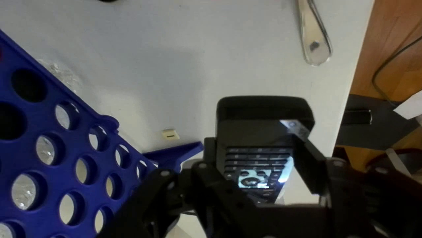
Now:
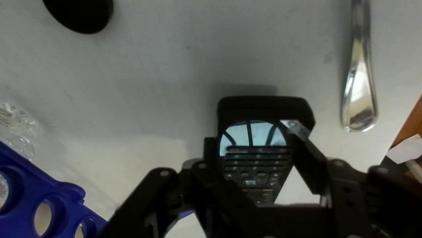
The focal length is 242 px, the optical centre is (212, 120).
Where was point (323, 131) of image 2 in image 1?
[293, 67]
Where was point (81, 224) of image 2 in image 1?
[117, 150]
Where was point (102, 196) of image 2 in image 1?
[129, 141]
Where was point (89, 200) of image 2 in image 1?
hidden
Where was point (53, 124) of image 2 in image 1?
[89, 79]
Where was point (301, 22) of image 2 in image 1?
out of view
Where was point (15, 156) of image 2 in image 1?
[71, 94]
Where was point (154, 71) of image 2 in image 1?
[158, 27]
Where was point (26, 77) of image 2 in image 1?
[69, 41]
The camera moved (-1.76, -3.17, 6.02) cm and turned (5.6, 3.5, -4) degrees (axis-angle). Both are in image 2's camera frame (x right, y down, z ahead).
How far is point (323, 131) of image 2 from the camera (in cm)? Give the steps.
Match in image 1: (293, 67)
Lens distortion: small
With the camera's turn undone = (293, 67) rotated by (-5.6, -3.5, 4) degrees = (278, 97)
Shift in x = 278 - 323 = -45 px
Pixels from centre = 278 - 212 = 66 px
Depth = (focal length * move right - pixels from centre * move ahead) / shift = (242 * (-1.76) - 66 * 6.02) / (-45) = (-425.92 - 397.32) / (-45) = -823.24 / (-45) = 18.3 cm
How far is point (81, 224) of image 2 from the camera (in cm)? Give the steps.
Match in image 1: (117, 150)
Lens distortion: small
With the camera's turn undone = (117, 150) rotated by (-5.6, -3.5, 4) degrees = (95, 168)
Shift in y = 168 - 224 = -56 px
Pixels from centre = 168 - 120 = 48 px
Depth = (focal length * move down - pixels from centre * move ahead) / shift = (242 * (-3.17) - 48 * 6.02) / (-56) = (-767.14 - 288.96) / (-56) = -1056.1 / (-56) = 18.9 cm
